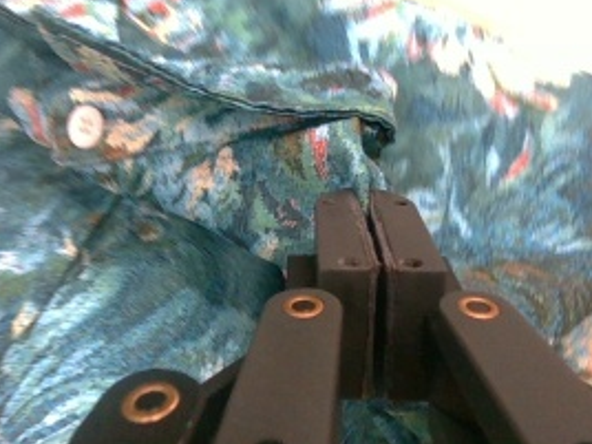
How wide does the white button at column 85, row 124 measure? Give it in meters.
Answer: 0.012 meters
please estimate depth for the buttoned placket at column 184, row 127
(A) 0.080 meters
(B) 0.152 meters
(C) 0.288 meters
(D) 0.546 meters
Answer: B
